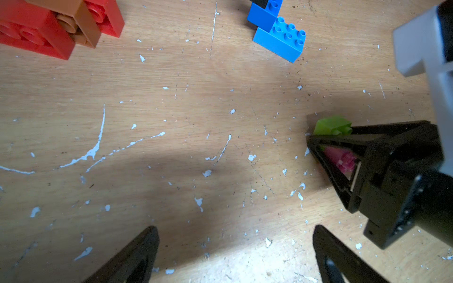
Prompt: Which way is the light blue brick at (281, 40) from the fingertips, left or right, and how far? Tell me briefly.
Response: Looks like 2.5 inches to the right.

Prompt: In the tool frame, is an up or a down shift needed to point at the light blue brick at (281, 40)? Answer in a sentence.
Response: In the gripper's own frame, pointing straight at the light blue brick at (281, 40) requires the gripper to move up.

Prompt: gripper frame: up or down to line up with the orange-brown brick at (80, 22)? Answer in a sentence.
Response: In the gripper's frame, pointing straight at the orange-brown brick at (80, 22) requires the gripper to move up.

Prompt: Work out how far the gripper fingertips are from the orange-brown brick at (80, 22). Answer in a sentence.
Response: It measures 7.8 inches.

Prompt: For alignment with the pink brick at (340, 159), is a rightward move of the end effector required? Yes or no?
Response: yes

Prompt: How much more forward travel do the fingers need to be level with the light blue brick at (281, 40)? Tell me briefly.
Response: 6.6 inches or so.

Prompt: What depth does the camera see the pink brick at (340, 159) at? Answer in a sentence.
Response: The camera is 6.3 inches from the pink brick at (340, 159).

